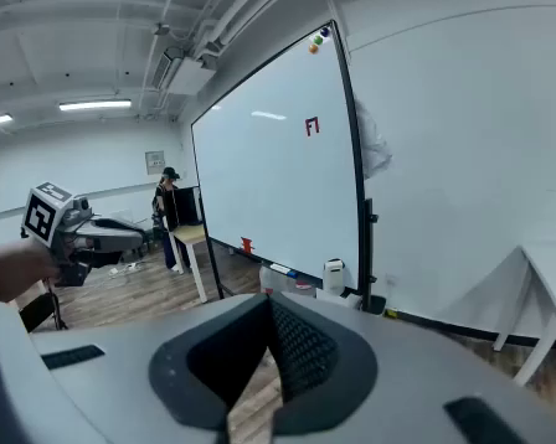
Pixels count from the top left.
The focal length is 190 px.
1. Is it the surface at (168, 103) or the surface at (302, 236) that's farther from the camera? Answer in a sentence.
Seen from the camera, of the surface at (168, 103) and the surface at (302, 236) the further one is the surface at (168, 103).
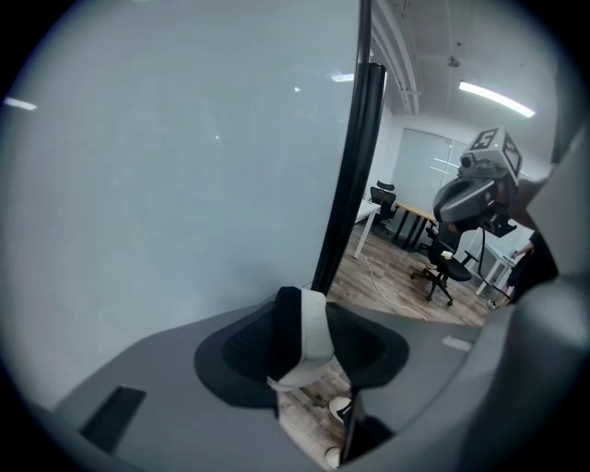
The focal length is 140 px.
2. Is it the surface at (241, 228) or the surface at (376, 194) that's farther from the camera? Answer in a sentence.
Seen from the camera, of the surface at (241, 228) and the surface at (376, 194) the further one is the surface at (376, 194).
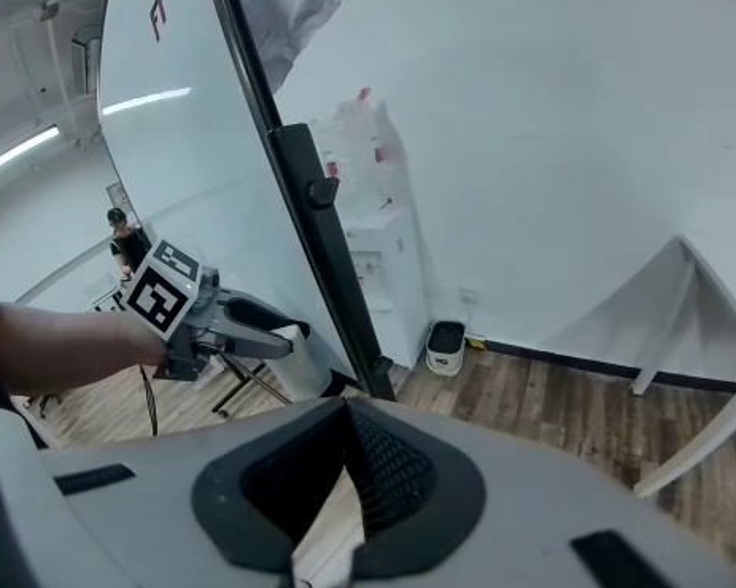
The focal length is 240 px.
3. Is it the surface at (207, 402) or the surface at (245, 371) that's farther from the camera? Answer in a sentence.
Seen from the camera, of the surface at (207, 402) and the surface at (245, 371) the further one is the surface at (207, 402).
